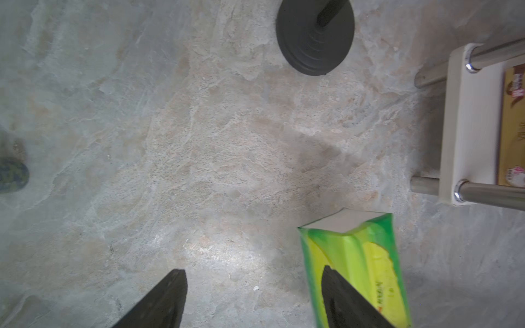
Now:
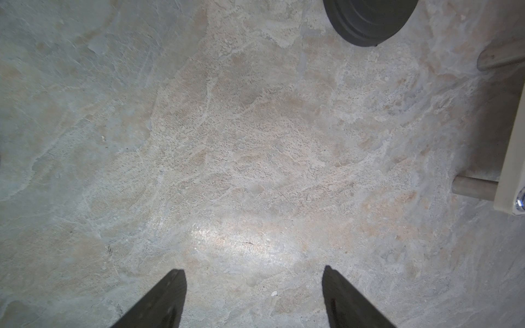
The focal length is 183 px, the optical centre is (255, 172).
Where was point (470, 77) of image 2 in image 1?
[410, 94]
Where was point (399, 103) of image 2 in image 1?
[351, 118]
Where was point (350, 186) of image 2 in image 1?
[316, 189]
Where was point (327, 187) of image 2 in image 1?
[296, 190]
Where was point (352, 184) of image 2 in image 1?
[318, 186]
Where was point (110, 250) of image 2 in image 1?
[112, 249]
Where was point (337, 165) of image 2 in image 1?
[303, 170]
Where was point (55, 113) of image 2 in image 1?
[72, 138]
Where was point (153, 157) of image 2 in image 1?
[148, 170]
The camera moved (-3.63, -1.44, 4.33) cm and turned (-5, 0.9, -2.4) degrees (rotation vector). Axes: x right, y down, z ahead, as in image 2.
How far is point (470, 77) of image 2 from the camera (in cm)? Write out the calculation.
In image 1: (410, 94)
Lens distortion: small, but non-square pixels can throw off triangulation
Depth by eye ≈ 24.3 cm
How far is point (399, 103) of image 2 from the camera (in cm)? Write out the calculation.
In image 1: (351, 118)
Lens distortion: small
With the camera's turn undone = (351, 118) rotated by (5, -0.9, 2.4) degrees = (353, 105)
Parallax in x = 353 - 399 = -46 px
Pixels from centre = 353 - 255 = 98 px
Depth = (focal length * move right - pixels from centre * move ahead) / parallax = (183 * (-3.63) - 98 * 4.33) / (-46) = (-664.29 - 424.34) / (-46) = -1088.63 / (-46) = 23.7 cm
